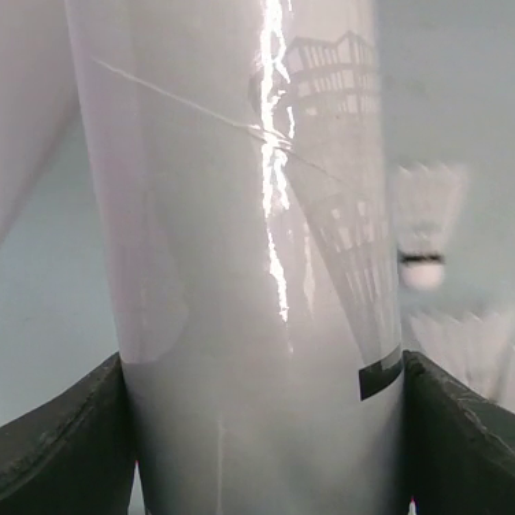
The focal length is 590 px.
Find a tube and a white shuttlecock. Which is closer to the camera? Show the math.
Tube: at (226, 54), depth ≈ 10.3 cm
White shuttlecock: at (428, 186), depth ≈ 40.8 cm
Depths: 10.3 < 40.8
Closer to the camera: tube
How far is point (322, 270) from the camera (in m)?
0.112
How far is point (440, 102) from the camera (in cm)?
41.5
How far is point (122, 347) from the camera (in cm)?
12.5
